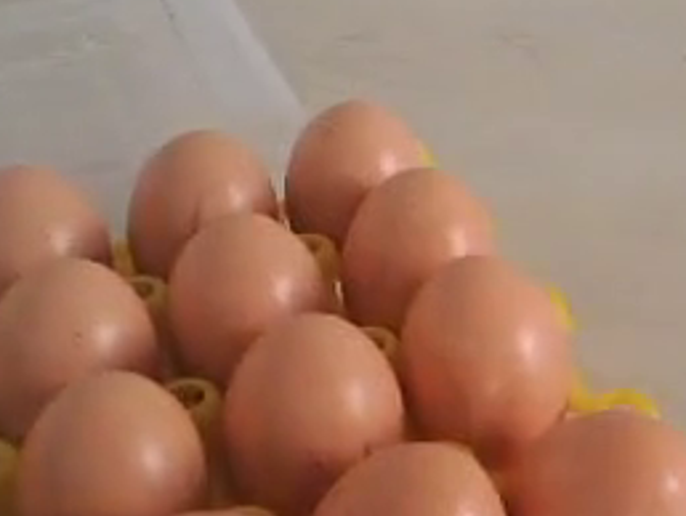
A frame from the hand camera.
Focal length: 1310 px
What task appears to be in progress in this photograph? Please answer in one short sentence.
The task appears to involve handling eggs held in a yellow tray.

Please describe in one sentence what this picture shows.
The picture shows a group of brown eggs arranged in rows in a yellow tray on a pale surface.

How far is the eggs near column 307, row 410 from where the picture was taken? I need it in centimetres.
27.0 cm

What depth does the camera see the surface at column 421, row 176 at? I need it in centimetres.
32.7 cm

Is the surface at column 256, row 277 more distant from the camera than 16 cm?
yes

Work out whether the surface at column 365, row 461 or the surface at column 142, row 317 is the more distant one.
the surface at column 142, row 317

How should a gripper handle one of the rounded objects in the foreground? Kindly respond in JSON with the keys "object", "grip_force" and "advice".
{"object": "egg", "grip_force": "gentle", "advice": "Grasp the sides softly and evenly, lift it straight up, and avoid striking the neighbouring eggs."}

